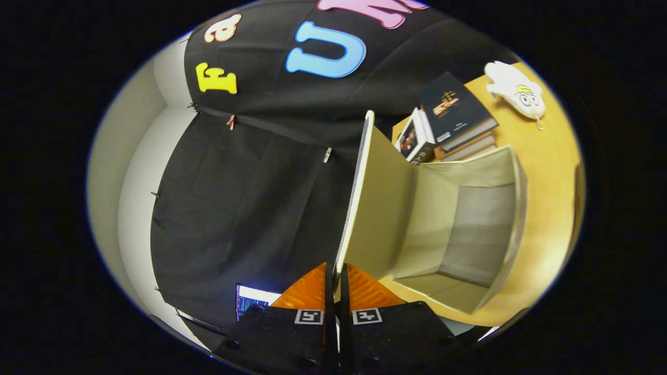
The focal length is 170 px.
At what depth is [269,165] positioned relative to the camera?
38.22 inches

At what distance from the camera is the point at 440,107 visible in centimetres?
33.5

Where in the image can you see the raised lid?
(372, 208)

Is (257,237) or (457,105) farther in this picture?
(257,237)

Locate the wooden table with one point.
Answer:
[552, 172]

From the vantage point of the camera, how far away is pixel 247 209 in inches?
35.79

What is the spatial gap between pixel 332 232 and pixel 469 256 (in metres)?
0.846

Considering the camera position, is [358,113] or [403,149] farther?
[358,113]

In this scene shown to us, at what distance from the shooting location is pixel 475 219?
27.9 centimetres

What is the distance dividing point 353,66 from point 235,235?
46.06 inches

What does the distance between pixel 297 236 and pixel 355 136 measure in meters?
0.763

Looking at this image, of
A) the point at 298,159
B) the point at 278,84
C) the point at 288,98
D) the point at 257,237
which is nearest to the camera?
the point at 278,84

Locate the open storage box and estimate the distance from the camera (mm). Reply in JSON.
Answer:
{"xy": [469, 234], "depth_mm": 282}

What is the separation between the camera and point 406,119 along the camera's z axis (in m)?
0.732

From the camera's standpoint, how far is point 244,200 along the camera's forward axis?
909mm

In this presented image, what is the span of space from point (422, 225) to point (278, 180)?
2.875 ft

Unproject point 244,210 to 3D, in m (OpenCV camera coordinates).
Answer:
(-0.554, 0.108, 0.903)

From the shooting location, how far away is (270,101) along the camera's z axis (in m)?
0.760

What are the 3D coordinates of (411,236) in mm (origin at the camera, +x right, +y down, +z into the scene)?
(136, 88, 286)

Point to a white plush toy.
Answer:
[518,94]

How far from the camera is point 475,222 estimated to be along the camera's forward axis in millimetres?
277
